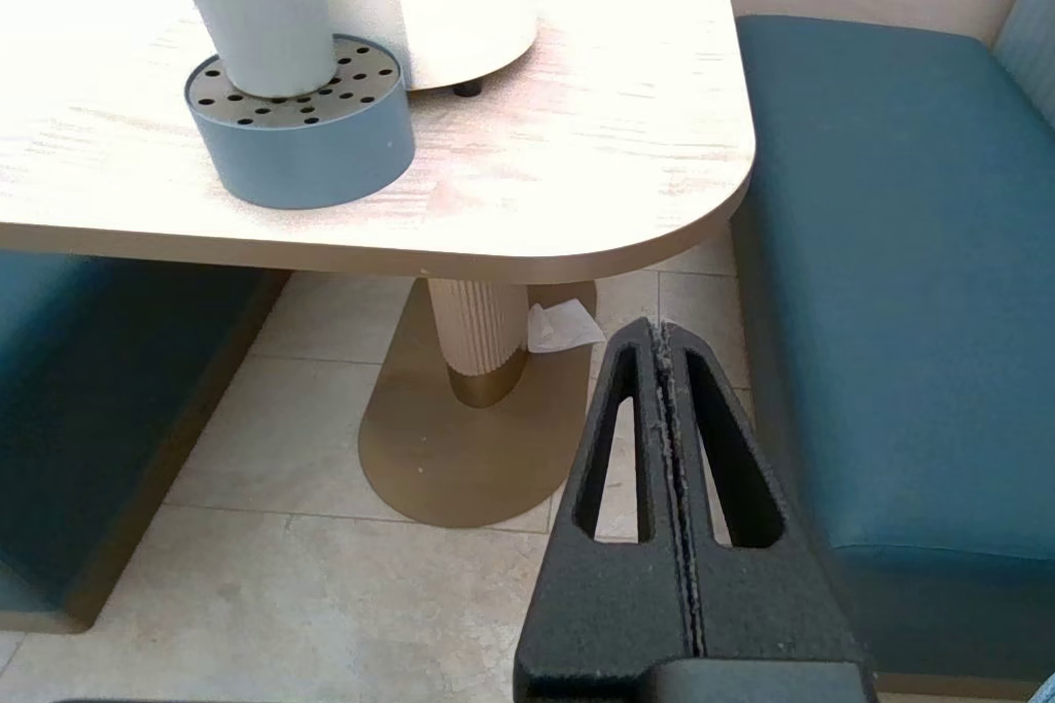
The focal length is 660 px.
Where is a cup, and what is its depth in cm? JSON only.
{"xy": [262, 45], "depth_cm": 34.7}
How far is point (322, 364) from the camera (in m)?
1.249
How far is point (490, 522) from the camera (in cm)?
104.9
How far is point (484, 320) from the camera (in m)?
1.054
